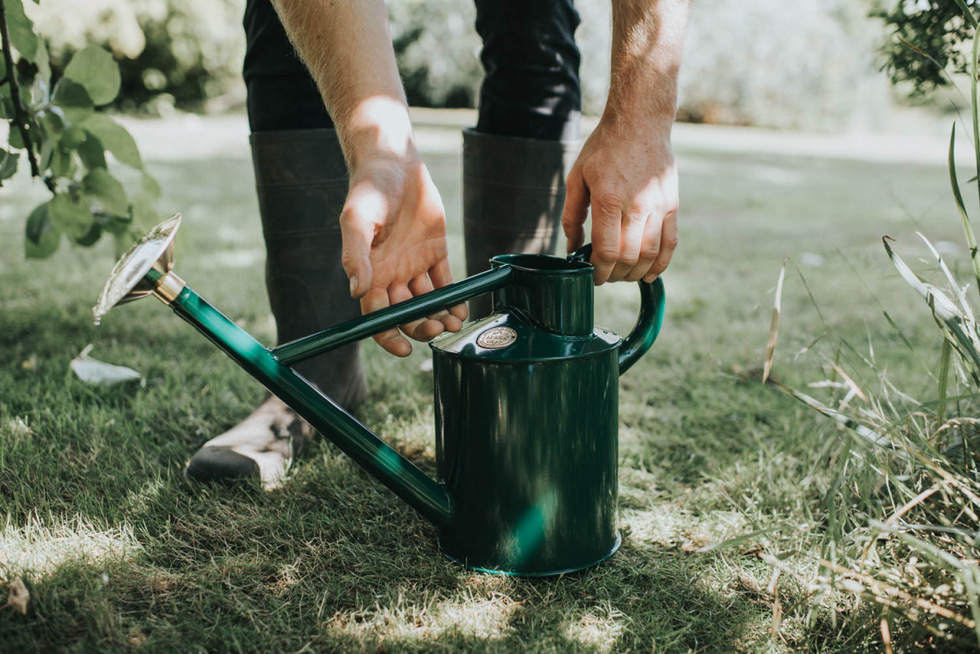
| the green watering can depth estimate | 98.5 cm |
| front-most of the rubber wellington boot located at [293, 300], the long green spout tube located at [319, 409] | The long green spout tube |
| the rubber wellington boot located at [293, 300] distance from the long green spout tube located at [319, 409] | 35.2 cm |
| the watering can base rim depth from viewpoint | 101.4 cm |
